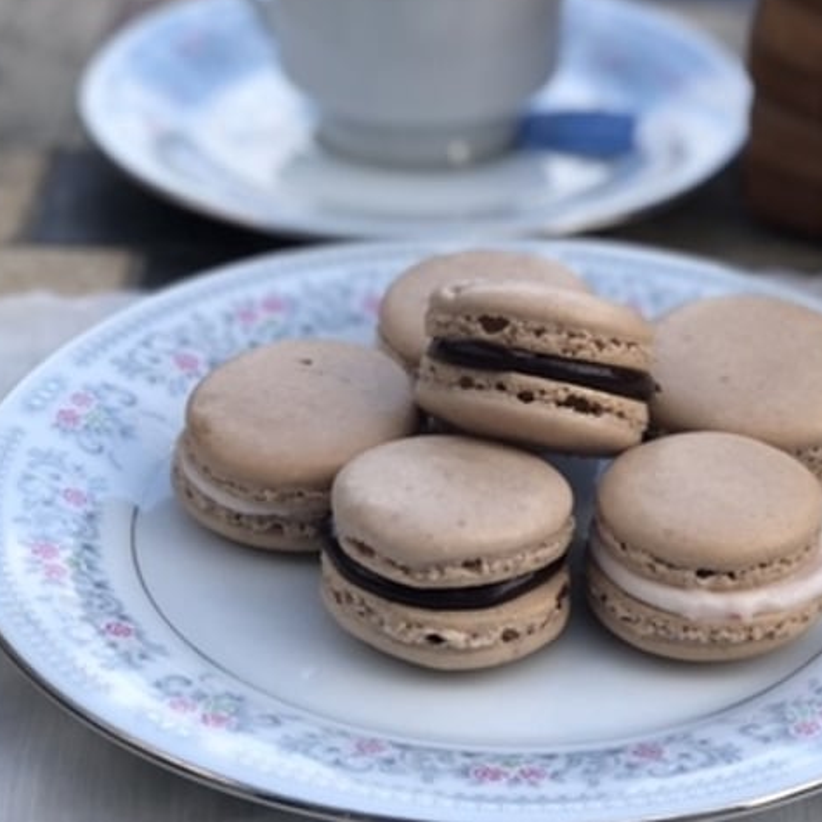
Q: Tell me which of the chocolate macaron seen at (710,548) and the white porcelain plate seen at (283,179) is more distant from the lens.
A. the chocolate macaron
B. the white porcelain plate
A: B
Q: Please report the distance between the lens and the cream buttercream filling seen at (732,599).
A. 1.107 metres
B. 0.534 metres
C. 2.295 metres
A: B
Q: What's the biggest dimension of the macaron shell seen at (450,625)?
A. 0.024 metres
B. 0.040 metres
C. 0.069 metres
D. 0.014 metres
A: B
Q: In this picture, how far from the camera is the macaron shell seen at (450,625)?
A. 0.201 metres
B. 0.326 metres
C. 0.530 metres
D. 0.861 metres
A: C
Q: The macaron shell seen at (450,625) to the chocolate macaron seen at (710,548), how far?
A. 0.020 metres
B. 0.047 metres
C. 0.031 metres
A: B
